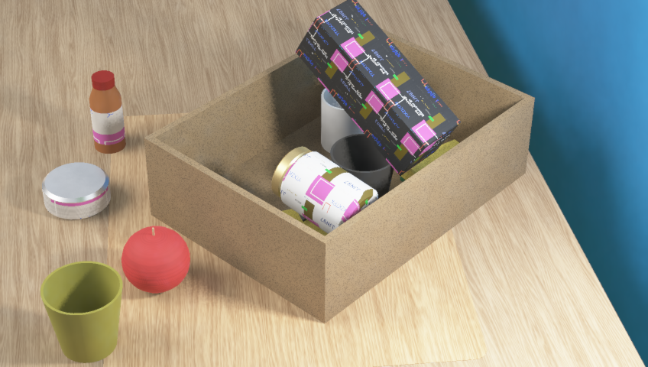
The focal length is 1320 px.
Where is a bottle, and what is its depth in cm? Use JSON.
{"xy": [106, 114], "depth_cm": 175.1}
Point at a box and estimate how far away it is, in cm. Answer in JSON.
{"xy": [377, 86], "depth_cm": 158.1}
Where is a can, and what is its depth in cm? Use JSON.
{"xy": [76, 191], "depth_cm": 166.4}
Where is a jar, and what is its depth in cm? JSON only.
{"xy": [320, 189], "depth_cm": 154.1}
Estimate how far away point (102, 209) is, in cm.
168.2
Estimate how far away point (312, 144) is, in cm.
180.6
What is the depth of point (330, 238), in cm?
145.8
